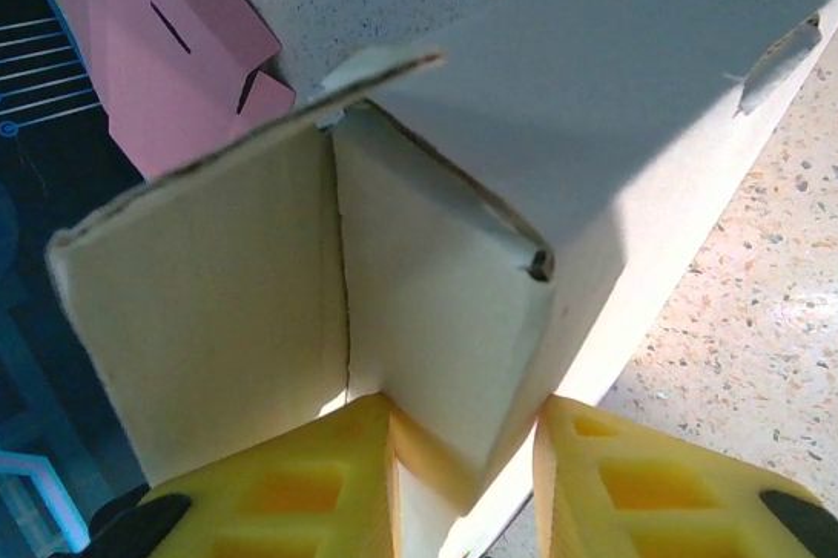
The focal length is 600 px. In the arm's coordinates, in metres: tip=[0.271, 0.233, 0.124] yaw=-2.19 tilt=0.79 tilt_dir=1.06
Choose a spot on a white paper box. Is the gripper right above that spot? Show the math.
White paper box: pixel (614, 95)
Going straight down, the gripper lands at: (471, 431)
Offset right in the image ≈ 0.003 m
Offset up in the image ≈ 0.049 m
Image right, in the arm's axes = (cos(yaw), sin(yaw)) = (cos(-2.19), sin(-2.19)) = (-0.580, -0.814)
Image up, in the arm's axes = (-sin(yaw), cos(yaw)) = (0.814, -0.580)
Move = offset right × image right + offset up × image up = 0.003 × (-0.580, -0.814) + 0.049 × (0.814, -0.580) = (0.038, -0.031) m
Target = tip + move = (0.271, 0.233) + (0.038, -0.031) = (0.309, 0.202) m
Length of the move = √(0.038² + (-0.031)²) = 0.049 m
Lined up (within 0.02 m)? 0.049 ≥ 0.02, so no
